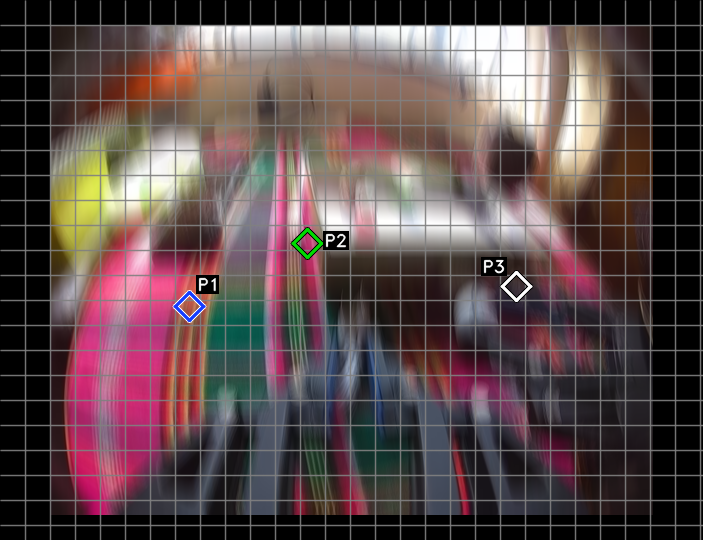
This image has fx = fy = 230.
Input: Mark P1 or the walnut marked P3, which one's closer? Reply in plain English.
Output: Between the walnut marked P3 and mark P1, the one that comes first in depth is mark P1.
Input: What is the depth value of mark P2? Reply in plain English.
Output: In this image, the depth of mark P2 is roughly 17.8 centimeters.
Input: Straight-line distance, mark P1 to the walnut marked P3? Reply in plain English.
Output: Taking depth into account, mark P1 and the walnut marked P3 are 24.4 centimeters apart.
